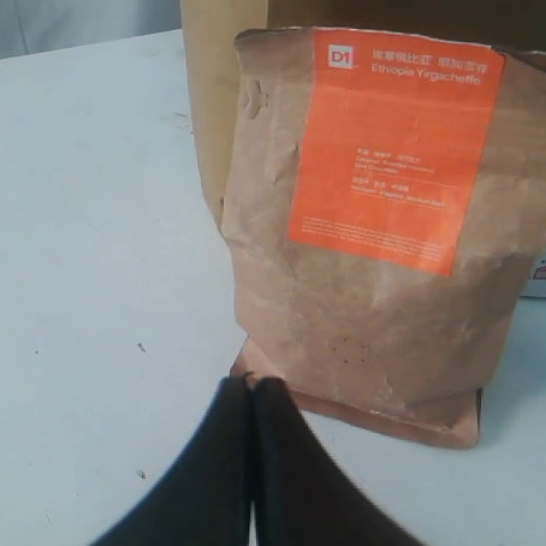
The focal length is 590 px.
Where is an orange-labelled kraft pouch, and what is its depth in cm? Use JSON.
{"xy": [399, 159], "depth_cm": 21.5}
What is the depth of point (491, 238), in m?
0.21
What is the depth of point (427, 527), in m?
0.24
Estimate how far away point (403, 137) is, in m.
0.21
